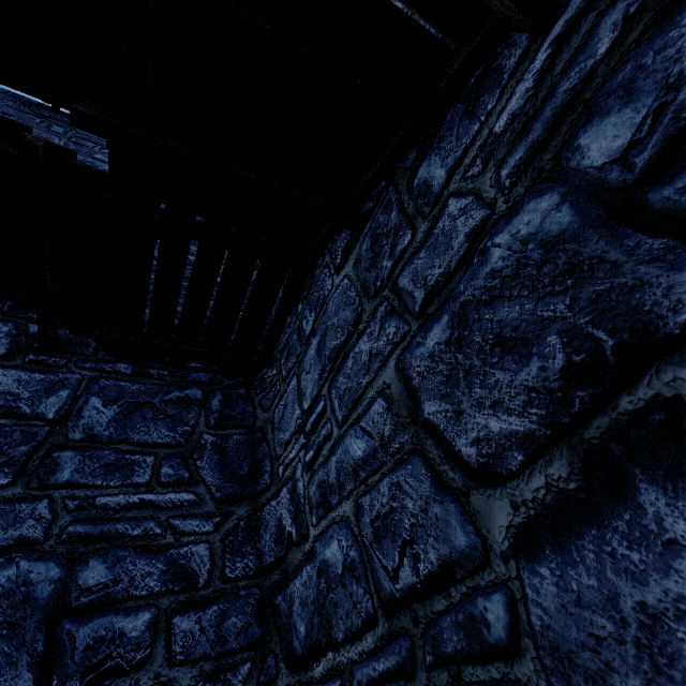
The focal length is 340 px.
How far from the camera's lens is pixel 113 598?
245 cm

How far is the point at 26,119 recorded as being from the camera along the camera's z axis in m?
7.03

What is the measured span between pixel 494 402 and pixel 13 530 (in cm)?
338

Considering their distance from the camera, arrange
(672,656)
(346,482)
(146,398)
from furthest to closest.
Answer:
(146,398), (346,482), (672,656)

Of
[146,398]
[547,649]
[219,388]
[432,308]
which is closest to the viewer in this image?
[547,649]

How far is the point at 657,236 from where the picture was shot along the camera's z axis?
0.94 m

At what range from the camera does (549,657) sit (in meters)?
0.99

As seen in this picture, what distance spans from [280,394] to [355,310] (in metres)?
1.56

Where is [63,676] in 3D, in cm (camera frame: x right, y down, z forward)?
(-171, 205, 210)

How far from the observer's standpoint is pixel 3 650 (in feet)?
6.82

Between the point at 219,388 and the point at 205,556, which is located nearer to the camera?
the point at 205,556

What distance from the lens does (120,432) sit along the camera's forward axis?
130 inches

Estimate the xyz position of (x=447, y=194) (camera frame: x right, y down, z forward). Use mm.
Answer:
(537, -763, 1764)

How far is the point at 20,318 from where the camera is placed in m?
3.73

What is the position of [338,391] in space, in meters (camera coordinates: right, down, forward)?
(-0.03, 0.35, 2.44)

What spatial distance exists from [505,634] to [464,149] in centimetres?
200

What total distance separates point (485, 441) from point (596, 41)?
1475 mm

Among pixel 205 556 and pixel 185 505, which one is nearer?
pixel 205 556

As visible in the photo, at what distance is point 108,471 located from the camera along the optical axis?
9.93 ft

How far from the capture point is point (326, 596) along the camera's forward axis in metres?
2.11

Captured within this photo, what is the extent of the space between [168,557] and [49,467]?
125 centimetres

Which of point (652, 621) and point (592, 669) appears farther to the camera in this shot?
point (592, 669)

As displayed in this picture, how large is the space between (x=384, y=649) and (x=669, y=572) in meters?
1.31
